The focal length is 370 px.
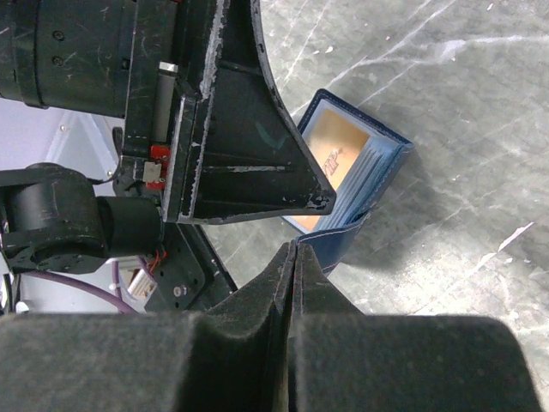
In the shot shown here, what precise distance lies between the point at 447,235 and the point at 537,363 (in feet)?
0.283

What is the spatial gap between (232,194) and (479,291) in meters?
0.162

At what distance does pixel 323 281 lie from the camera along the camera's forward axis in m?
0.100

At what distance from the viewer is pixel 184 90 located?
0.134 metres

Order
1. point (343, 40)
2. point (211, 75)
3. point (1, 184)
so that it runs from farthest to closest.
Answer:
point (1, 184)
point (343, 40)
point (211, 75)

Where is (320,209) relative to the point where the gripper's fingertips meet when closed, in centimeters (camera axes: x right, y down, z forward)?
(1.4, -1.6, 3.8)

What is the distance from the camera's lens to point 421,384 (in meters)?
0.028

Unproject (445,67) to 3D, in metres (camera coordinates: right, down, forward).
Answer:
(0.111, -0.090, 0.232)

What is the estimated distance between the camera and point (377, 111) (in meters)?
0.263

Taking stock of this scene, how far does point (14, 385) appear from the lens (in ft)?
0.104

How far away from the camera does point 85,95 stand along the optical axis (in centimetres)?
15.8

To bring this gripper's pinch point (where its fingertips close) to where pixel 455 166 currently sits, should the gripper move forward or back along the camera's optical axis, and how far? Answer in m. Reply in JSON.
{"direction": "forward", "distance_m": 0.077}

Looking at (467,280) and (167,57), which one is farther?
(467,280)

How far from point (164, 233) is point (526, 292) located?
330mm

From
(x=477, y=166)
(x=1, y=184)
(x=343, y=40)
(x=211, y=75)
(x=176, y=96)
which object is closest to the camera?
(x=211, y=75)

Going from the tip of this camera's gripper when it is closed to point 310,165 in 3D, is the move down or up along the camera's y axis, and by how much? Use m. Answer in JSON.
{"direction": "up", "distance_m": 0.037}

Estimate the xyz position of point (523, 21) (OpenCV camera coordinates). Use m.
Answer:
(0.146, -0.108, 0.203)

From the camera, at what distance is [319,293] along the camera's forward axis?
0.296ft

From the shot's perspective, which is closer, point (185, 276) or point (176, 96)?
point (176, 96)

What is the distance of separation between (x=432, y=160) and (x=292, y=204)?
0.114 meters

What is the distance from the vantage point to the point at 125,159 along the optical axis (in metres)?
0.157

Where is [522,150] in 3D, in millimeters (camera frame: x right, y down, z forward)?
(144, -32, 202)

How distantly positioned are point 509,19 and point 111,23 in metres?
0.215

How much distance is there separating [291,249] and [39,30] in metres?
0.121

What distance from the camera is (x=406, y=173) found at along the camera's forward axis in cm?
24.8

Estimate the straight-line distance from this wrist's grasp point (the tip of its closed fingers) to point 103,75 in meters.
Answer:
0.103

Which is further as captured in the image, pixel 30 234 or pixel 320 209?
pixel 30 234
